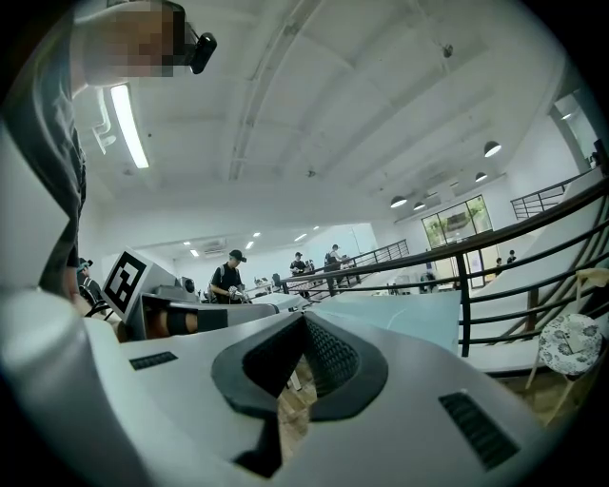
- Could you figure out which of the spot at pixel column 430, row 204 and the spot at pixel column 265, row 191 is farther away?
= spot at pixel column 430, row 204
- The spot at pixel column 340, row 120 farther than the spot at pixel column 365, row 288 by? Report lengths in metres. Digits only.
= 1.06
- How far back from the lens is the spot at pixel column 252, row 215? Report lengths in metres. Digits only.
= 3.25
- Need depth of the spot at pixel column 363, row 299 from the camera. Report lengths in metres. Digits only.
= 1.26
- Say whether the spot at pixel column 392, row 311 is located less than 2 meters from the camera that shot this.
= Yep
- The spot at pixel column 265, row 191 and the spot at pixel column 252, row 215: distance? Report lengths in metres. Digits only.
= 0.75
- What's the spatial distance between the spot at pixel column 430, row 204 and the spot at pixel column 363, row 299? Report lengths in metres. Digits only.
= 7.32
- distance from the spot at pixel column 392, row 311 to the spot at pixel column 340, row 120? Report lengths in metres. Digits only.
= 3.49
